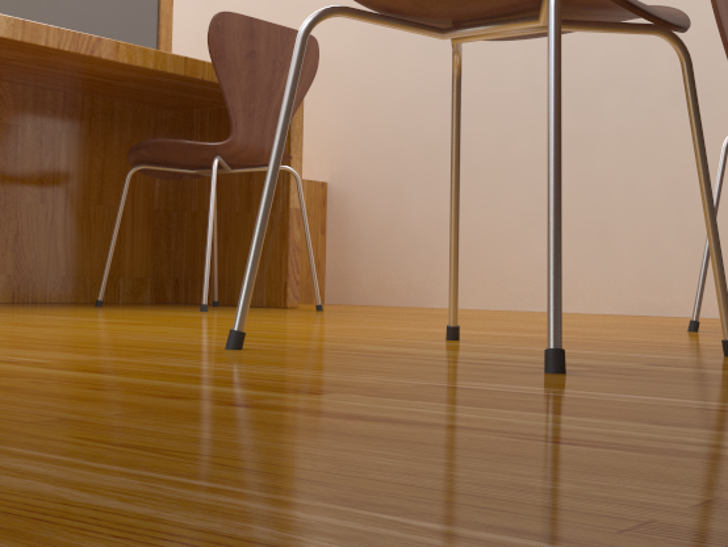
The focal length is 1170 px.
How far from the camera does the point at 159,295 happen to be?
3.32 metres

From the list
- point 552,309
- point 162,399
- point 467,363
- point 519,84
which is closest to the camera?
point 162,399

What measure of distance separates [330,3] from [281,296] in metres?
1.35

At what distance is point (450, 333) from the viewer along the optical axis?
59.1 inches

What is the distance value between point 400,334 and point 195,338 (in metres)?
0.36

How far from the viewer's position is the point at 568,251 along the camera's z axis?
344cm

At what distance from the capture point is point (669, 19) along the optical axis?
1.17 metres

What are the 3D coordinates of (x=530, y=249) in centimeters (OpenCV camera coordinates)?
(50, -7, 352)

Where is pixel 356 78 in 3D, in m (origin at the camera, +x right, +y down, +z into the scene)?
(-0.02, -0.66, 3.92)

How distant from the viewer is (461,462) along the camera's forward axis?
464 mm

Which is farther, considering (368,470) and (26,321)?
(26,321)

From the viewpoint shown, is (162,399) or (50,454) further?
(162,399)

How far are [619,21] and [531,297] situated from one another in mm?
2258

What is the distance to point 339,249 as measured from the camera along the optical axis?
13.0ft

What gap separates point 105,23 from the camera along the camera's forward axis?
10.5 ft

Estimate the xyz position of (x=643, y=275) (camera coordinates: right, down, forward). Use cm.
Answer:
(78, 0, 330)

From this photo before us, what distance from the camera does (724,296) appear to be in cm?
128

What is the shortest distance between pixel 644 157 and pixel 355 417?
112 inches

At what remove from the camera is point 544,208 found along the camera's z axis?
11.5ft

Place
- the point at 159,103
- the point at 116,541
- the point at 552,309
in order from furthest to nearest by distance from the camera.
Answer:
1. the point at 159,103
2. the point at 552,309
3. the point at 116,541

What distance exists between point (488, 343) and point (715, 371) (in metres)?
0.43

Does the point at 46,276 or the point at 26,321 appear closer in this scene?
the point at 26,321

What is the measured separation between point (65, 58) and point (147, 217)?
0.79 m
